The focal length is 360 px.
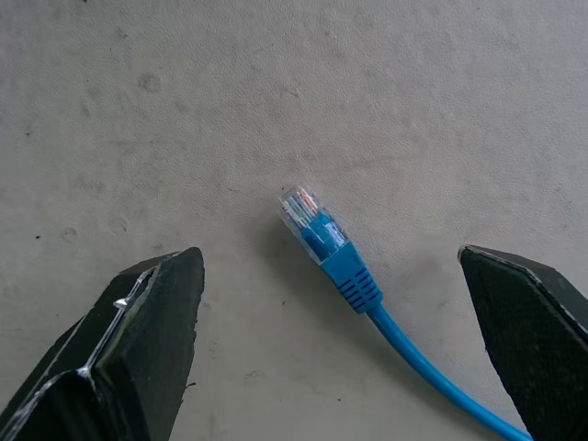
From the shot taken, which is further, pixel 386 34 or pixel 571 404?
pixel 386 34

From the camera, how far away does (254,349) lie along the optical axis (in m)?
0.119

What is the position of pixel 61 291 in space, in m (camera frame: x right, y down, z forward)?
(-0.073, 0.022, 0.114)

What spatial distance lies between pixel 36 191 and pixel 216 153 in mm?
56

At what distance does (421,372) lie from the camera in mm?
115

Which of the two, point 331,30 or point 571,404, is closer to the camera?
point 571,404

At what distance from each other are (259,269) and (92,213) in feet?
0.176

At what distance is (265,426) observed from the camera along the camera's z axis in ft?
0.411

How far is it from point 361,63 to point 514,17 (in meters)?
0.045

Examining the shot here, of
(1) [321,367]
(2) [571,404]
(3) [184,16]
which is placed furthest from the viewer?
(1) [321,367]

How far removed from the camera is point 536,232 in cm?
11.4

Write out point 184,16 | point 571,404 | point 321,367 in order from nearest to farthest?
1. point 571,404
2. point 184,16
3. point 321,367

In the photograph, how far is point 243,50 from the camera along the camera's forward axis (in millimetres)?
101

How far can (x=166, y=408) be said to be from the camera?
0.072m

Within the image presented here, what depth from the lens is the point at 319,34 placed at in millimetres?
100

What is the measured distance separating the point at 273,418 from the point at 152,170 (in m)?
0.092

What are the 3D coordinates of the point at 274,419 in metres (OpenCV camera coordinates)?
(-0.005, 0.069, 0.125)

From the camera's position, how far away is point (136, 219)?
0.360 feet

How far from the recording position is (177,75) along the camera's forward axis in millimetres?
102

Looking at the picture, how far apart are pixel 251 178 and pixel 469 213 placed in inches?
2.68

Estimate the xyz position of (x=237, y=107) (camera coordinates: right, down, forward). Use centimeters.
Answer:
(-1.5, -3.3, 10.4)

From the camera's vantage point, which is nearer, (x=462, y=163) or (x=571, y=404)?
(x=571, y=404)

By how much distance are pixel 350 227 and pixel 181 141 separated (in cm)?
5.6
